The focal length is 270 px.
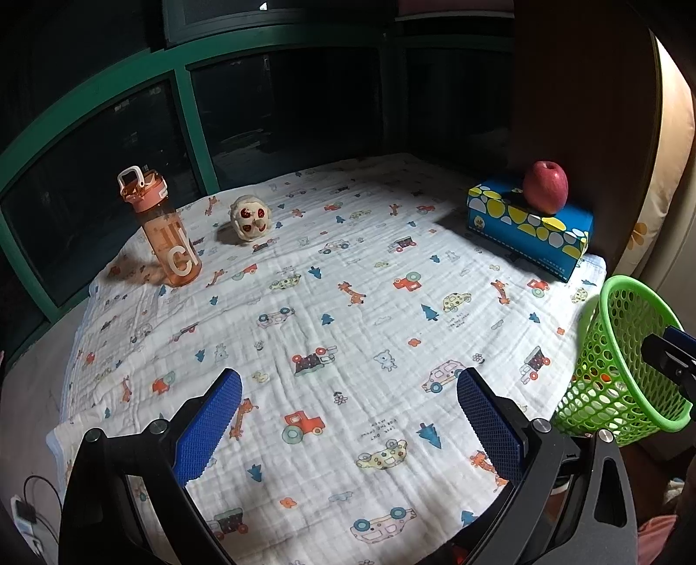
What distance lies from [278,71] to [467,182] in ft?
1.91

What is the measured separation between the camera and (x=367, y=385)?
0.901 ft

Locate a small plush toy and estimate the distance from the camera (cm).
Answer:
(251, 219), 46.2 cm

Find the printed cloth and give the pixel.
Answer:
[348,282]

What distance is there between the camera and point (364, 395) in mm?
267

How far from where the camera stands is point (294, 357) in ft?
1.01

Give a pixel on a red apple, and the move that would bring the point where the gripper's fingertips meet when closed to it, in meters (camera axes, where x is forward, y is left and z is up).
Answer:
(546,186), offset (0.164, -0.299, 0.199)

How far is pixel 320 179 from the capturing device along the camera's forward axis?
27.12 inches

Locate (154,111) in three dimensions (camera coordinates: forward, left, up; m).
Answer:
(0.378, 0.439, 0.420)

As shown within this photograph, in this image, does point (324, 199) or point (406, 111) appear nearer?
point (324, 199)

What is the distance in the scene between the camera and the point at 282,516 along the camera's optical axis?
17.8cm

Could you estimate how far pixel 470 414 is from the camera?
9.6cm

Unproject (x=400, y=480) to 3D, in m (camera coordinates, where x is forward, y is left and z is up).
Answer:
(0.195, -0.047, -0.165)

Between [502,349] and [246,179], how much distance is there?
0.69 m

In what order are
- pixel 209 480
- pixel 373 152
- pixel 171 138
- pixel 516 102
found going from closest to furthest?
pixel 209 480
pixel 516 102
pixel 171 138
pixel 373 152

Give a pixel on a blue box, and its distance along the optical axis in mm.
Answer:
(529, 225), 342 mm

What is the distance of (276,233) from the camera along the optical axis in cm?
51.6

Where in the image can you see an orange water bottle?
[165, 234]

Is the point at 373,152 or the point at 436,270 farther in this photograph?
the point at 373,152

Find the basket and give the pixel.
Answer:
(622, 361)

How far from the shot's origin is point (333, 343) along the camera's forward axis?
0.32 m

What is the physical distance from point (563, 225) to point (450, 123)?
1.734 ft

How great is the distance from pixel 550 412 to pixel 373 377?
8.17 inches
